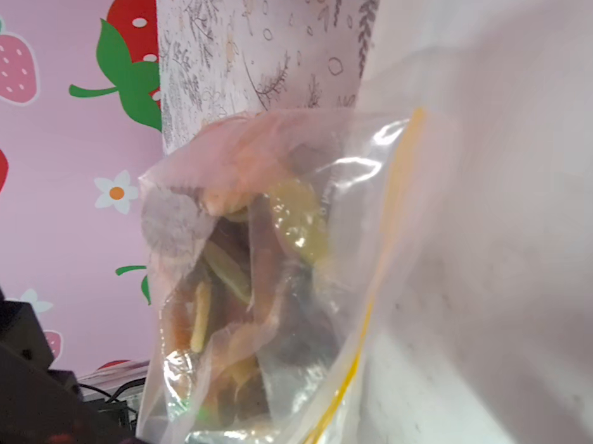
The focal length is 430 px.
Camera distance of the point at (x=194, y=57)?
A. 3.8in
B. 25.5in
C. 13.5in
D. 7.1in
C
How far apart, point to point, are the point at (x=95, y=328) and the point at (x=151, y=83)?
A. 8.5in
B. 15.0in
B
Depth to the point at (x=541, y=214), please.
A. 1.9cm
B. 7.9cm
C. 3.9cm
B
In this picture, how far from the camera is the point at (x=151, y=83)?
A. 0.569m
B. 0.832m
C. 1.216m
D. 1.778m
A
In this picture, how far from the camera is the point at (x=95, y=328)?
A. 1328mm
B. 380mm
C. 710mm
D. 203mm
C
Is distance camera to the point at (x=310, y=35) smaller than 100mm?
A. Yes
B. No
B
